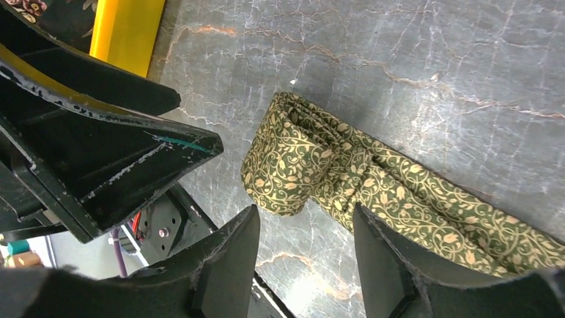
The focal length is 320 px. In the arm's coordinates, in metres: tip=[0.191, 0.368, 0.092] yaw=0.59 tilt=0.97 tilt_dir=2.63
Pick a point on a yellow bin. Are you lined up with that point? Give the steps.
Yellow bin: at (126, 26)
Where the gripper would land, going straight down: (366, 197)
Gap right in the picture ≈ -0.240 m
Gap up in the picture ≈ 0.154 m
Picture right, in the arm's axes = (cos(yaw), sin(yaw)) = (cos(0.59), sin(0.59)) = (0.831, 0.556)
Picture up, in the arm's axes = (-sin(yaw), cos(yaw)) = (-0.556, 0.831)
Move = gap right × picture right + gap up × picture up = -0.240 × (0.831, 0.556) + 0.154 × (-0.556, 0.831) = (-0.285, -0.005) m
Target = tip + move = (0.191, 0.368) + (-0.285, -0.005) = (-0.094, 0.363) m
Length of the move = √((-0.285)² + (-0.005)²) = 0.285 m
Lined up (within 0.02 m)? 0.285 ≥ 0.02, so no
